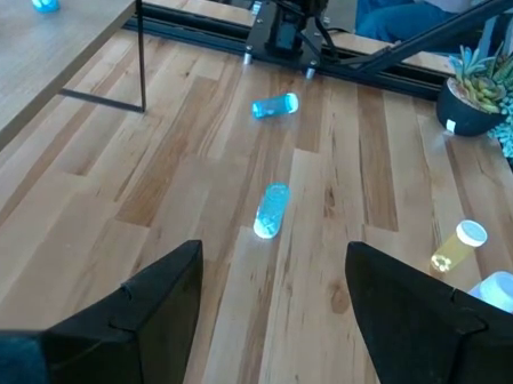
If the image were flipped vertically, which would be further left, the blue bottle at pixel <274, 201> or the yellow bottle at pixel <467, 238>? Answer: the blue bottle
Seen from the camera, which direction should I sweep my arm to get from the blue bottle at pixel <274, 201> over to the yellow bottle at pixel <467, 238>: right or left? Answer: right
